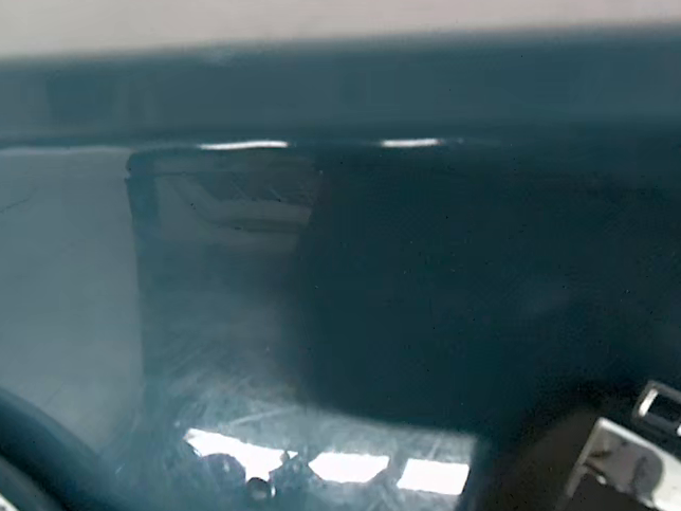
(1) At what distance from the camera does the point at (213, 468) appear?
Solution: 13.9 cm.
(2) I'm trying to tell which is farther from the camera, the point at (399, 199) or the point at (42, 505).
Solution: The point at (42, 505).
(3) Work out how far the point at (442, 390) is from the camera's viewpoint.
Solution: 12.2 cm.
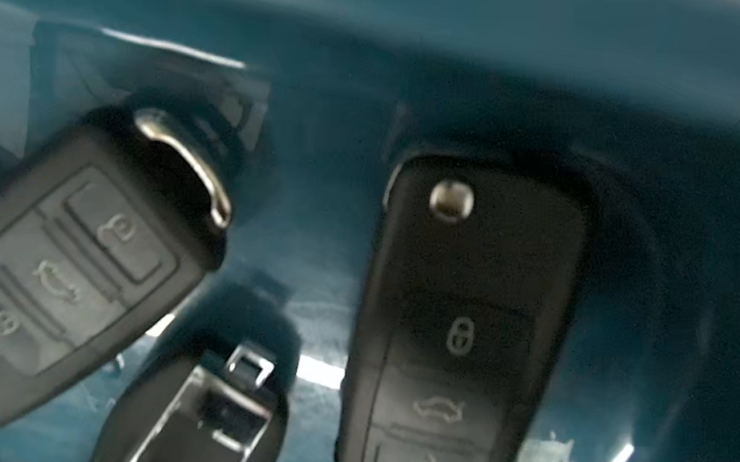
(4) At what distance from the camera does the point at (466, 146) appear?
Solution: 8.9 cm.
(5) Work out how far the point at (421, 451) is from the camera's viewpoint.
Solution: 9.6 cm.
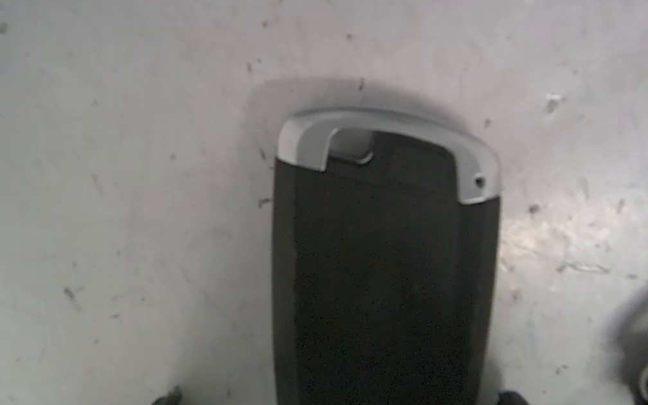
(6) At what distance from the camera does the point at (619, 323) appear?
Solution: 9.1 cm.
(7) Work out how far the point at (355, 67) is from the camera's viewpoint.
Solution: 7.4 cm.
